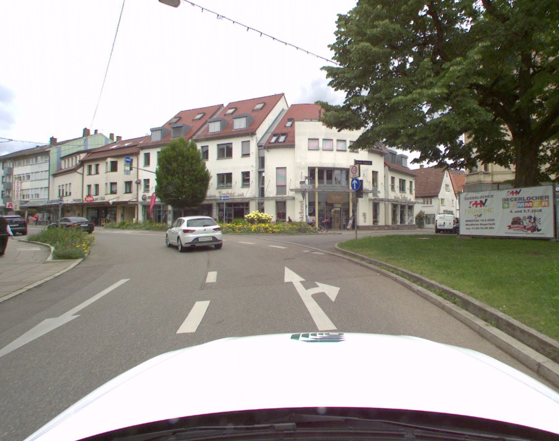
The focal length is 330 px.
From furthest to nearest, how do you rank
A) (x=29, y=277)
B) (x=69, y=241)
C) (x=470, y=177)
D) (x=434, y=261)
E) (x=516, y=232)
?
(x=470, y=177), (x=69, y=241), (x=516, y=232), (x=29, y=277), (x=434, y=261)

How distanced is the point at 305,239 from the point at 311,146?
53.3ft

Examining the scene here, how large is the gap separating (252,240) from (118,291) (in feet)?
37.5

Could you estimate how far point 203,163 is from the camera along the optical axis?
32494 millimetres

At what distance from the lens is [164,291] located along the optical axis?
23.0 ft

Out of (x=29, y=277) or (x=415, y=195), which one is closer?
(x=29, y=277)

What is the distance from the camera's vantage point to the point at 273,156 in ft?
109

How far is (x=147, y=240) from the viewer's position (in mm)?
20578

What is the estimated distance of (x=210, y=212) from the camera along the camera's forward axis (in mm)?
40963

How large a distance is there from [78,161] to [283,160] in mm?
32660

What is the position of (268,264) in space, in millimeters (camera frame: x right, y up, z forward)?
(-298, -1270, 9716)

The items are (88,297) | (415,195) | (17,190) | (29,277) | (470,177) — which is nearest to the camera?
(88,297)

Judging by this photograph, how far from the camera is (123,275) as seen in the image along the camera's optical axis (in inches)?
365

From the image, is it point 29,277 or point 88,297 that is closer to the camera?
point 88,297

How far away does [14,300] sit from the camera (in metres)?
7.09

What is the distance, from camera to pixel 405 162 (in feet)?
134

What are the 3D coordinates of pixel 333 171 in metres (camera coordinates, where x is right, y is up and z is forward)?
(5.59, 4.97, 32.53)

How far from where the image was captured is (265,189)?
1319 inches

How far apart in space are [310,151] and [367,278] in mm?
26145

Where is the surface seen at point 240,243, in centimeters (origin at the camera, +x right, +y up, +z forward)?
(-195, -114, 1724)

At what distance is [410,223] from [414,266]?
121ft

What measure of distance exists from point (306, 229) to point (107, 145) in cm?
4079

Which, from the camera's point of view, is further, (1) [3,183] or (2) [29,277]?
(1) [3,183]
